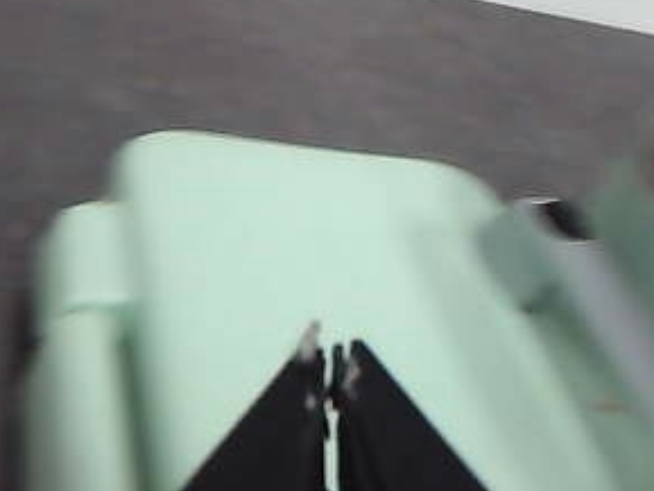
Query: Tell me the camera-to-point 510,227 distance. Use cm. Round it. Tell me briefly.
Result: Close to 38 cm.
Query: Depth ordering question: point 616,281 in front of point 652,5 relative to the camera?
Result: Yep.
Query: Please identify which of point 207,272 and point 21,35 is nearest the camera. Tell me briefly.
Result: Point 207,272 is nearer.
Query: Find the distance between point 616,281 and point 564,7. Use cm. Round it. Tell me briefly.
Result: The distance is about 60 cm.
